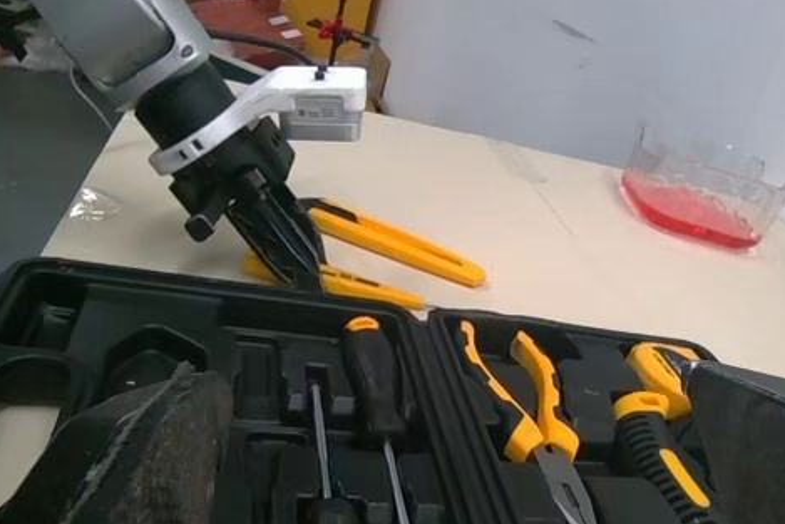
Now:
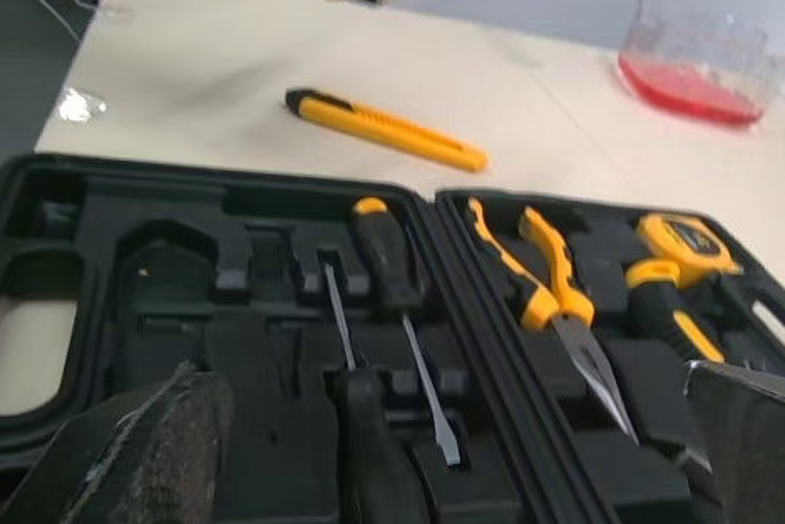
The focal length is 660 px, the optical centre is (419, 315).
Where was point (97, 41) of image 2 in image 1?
[116, 148]
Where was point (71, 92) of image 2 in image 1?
[87, 193]
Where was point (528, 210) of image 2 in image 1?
[520, 333]
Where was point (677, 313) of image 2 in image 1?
[663, 450]
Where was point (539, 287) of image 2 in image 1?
[525, 416]
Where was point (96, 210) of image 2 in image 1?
[91, 316]
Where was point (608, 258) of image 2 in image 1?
[597, 387]
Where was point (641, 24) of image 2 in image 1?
[643, 149]
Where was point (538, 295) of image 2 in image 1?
[522, 424]
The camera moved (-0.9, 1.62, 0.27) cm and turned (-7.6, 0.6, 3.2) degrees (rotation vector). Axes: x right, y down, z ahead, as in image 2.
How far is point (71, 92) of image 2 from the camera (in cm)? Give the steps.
Match in image 1: (87, 193)
Lens distortion: small
Corrected for the turn = (87, 193) rotated by (7.6, -0.6, -3.2) degrees = (58, 119)
Shift in y = 119 - 92 = 27 px
Pixels from centre = 119 - 315 = -196 px
Depth = (focal length * move down - pixels from centre * move ahead) / shift = (660 * 1.62 - (-196) * 0.27) / 27 = (1069.2 - (-52.92)) / 27 = 1122.12 / 27 = 41.6 cm
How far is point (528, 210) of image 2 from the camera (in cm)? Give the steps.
Match in image 1: (520, 333)
Lens distortion: small
Corrected for the turn = (520, 333) rotated by (7.6, -0.6, -3.2) degrees = (512, 240)
Shift in y = 240 - 210 = 30 px
Pixels from centre = 240 - 315 = -75 px
Depth = (focal length * move down - pixels from centre * move ahead) / shift = (660 * 1.62 - (-75) * 0.27) / 30 = (1069.2 - (-20.25)) / 30 = 1089.45 / 30 = 36.3 cm
